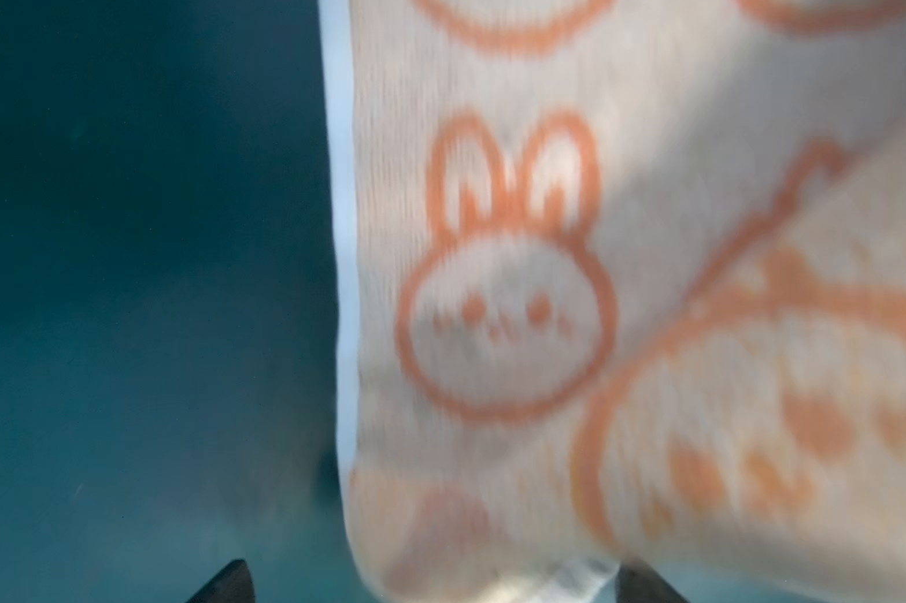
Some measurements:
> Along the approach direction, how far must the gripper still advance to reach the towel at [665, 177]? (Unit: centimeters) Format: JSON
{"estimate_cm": 2.3}
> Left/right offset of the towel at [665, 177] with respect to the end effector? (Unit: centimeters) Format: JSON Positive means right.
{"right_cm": 4.9}
